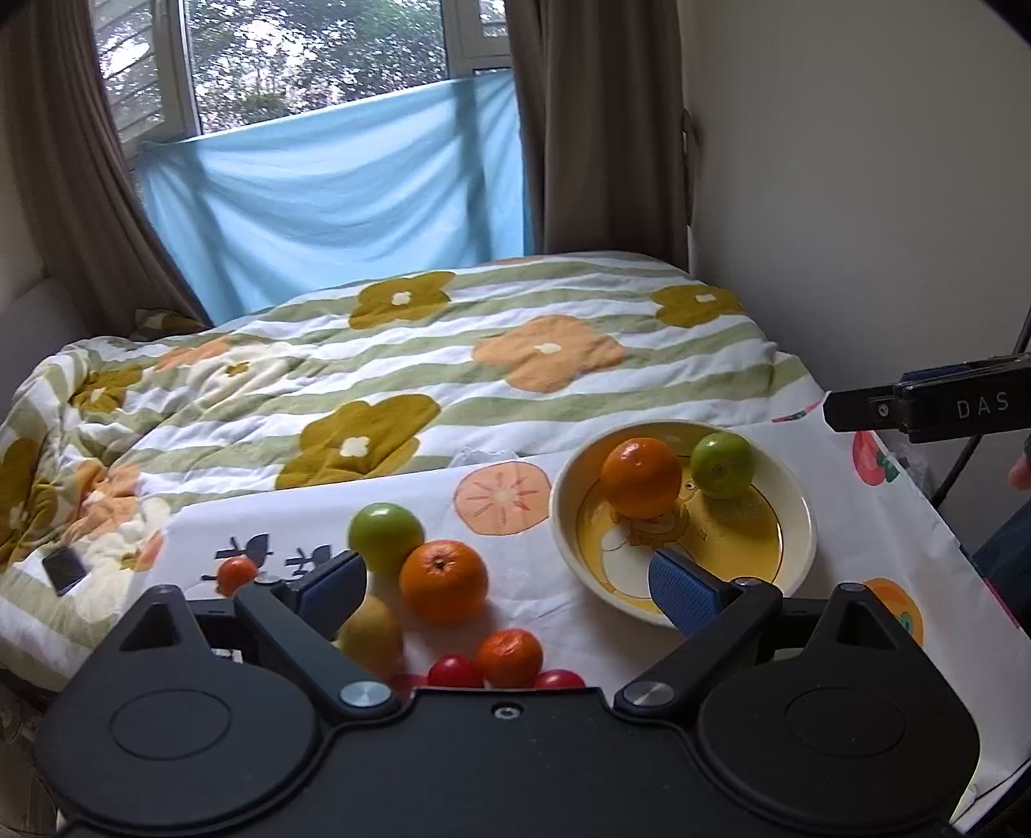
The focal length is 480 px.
[request] Is the measured width of the small orange at pixel x=442, y=580 above 97 millimetres?
[reply] No
[request] In the picture, would the green apple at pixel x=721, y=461 be moved right or left to get to the small orange at pixel x=442, y=580?
[reply] left
[request] To get to the yellow bowl at pixel x=778, y=487 in this view, which way must the small orange at pixel x=442, y=580 slide, left or right?
[reply] right
